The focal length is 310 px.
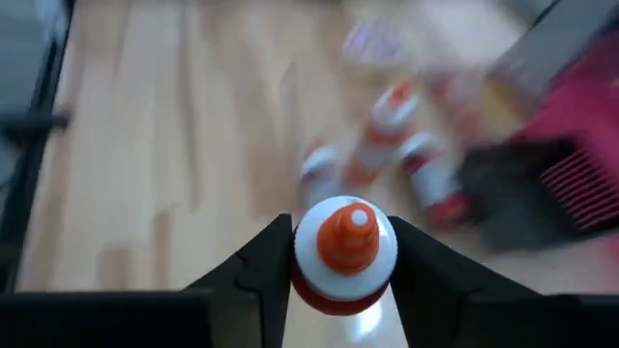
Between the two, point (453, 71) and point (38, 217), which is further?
point (453, 71)

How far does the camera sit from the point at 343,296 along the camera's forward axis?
7.8 cm

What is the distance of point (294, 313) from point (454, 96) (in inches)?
14.05

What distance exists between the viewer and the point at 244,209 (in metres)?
0.299

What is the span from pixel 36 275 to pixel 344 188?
0.272 meters

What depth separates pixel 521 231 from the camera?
1.065 feet

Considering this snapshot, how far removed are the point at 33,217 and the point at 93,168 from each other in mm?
61

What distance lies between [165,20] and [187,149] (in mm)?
234

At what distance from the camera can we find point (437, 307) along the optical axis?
6.8 centimetres

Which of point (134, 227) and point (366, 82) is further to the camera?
point (366, 82)

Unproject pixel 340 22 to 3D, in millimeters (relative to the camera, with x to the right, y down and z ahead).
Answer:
(50, -242, 496)

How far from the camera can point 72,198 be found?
0.282 m

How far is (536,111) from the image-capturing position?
0.421m

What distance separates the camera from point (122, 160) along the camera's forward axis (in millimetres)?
310

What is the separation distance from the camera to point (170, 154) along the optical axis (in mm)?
322

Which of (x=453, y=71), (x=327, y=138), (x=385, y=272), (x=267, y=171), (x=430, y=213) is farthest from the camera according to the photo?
(x=453, y=71)

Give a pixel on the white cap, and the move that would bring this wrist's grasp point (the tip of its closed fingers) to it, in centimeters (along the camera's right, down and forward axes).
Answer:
[340, 294], offset (-0.3, 1.1, -3.1)

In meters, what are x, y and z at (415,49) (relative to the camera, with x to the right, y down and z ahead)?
(0.164, -0.194, 0.482)
